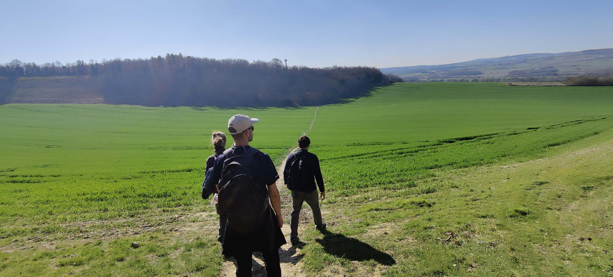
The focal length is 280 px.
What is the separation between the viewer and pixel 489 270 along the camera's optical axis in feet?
14.6

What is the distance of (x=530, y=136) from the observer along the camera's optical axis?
74.6 ft

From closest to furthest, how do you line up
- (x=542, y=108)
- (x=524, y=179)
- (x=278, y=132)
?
1. (x=524, y=179)
2. (x=278, y=132)
3. (x=542, y=108)

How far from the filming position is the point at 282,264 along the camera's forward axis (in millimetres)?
5391

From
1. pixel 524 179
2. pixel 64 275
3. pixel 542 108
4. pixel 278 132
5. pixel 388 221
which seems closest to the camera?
pixel 64 275

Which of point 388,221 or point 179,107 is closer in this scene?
point 388,221

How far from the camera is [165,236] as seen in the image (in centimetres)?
757

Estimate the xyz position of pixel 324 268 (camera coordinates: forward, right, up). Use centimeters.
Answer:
(494, 31, -229)

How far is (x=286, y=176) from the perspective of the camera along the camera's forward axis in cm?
640

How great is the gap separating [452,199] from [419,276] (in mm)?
4684

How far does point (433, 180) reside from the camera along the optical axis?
11.7 meters

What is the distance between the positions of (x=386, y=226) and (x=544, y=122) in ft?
124

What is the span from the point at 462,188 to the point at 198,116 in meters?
61.9

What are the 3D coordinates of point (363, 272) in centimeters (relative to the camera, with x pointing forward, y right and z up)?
(471, 96, -224)

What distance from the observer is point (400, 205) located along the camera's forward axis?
8.18 m

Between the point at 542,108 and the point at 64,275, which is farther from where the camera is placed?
the point at 542,108

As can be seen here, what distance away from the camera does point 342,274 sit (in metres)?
4.70

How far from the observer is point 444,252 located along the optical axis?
501 cm

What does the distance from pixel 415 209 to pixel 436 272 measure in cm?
328

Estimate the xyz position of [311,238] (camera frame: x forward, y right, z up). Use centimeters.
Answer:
(636, 12, -227)

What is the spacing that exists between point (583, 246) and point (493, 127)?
108 ft

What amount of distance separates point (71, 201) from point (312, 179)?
38.0 ft

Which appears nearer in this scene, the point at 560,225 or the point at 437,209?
the point at 560,225
